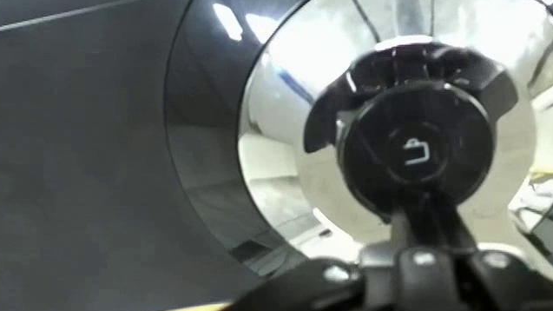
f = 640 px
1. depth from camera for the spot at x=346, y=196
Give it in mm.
approx. 176 mm
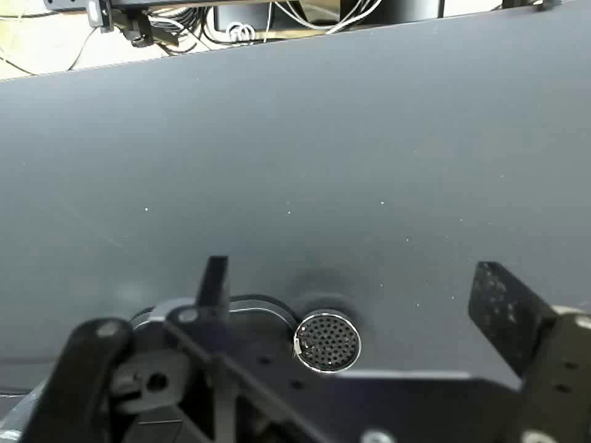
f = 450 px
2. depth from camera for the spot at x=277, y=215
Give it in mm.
approx. 603 mm
